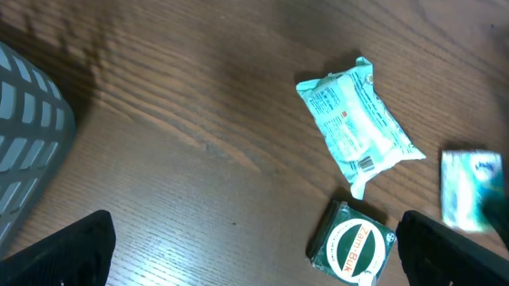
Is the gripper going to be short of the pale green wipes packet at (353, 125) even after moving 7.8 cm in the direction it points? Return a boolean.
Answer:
true
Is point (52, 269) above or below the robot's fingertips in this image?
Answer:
below
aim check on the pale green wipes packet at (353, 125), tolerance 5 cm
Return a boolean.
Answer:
false
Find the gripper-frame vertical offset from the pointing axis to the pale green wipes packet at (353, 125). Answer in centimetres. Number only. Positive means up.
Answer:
-5.1
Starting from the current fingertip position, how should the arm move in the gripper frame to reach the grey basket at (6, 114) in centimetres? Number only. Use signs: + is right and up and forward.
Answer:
(-14.0, +0.4, +8.1)
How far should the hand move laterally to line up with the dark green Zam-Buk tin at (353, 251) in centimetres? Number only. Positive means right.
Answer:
+9.1
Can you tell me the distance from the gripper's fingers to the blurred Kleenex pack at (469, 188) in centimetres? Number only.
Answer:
28.6
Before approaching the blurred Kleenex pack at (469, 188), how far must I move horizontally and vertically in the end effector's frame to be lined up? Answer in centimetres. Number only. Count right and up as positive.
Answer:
(+21.1, -11.0)
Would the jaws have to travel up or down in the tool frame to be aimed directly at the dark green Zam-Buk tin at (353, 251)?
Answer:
down
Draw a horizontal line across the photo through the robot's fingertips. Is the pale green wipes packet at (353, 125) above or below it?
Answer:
above
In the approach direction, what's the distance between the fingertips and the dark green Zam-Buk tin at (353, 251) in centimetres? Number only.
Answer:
11.9
